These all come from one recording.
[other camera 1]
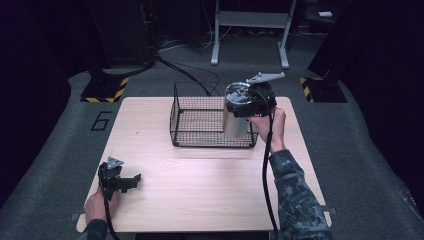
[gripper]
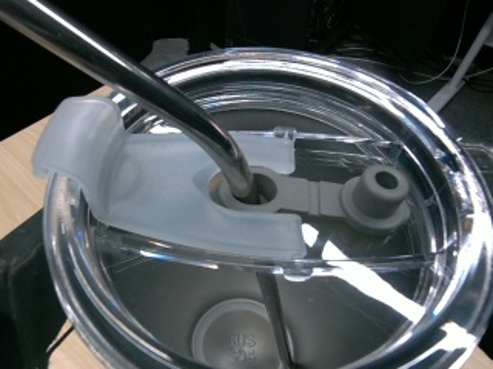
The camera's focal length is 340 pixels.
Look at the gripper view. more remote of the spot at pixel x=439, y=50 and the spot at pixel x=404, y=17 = The spot at pixel x=439, y=50
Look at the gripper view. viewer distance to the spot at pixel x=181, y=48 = 1.7 meters
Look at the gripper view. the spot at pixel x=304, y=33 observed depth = 1.5 meters
